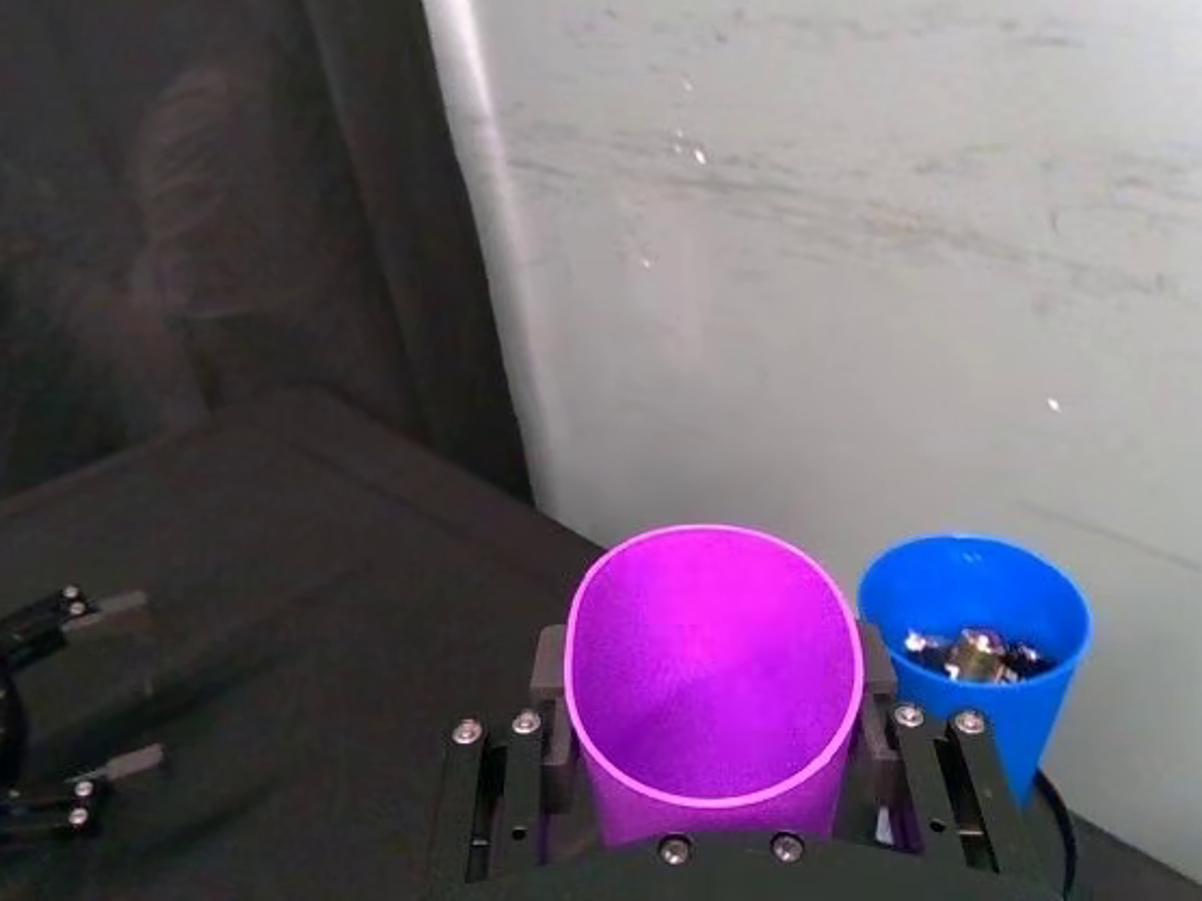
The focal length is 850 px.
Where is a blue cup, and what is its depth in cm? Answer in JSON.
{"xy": [935, 586], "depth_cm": 27.6}
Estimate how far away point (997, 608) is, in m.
0.273
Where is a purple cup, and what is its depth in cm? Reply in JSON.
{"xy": [714, 668], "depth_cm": 17.2}
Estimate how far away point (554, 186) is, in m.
0.905
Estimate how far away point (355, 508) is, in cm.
63.5
